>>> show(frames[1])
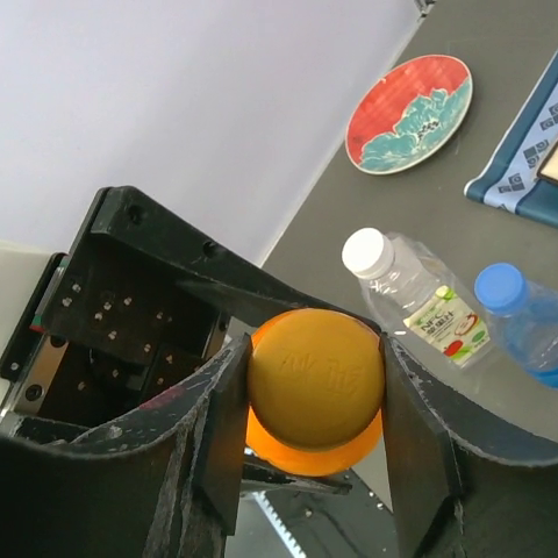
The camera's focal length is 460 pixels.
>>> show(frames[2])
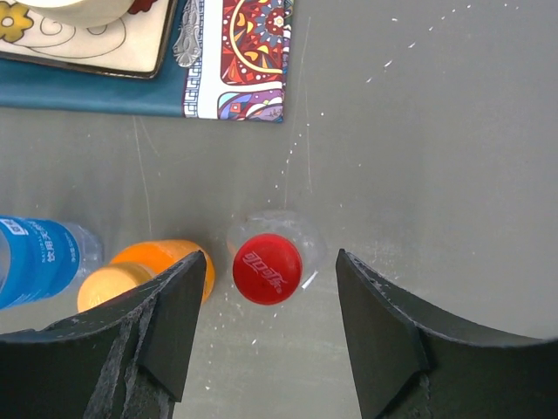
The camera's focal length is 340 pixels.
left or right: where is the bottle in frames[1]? right
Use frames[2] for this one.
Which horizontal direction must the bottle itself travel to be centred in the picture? right
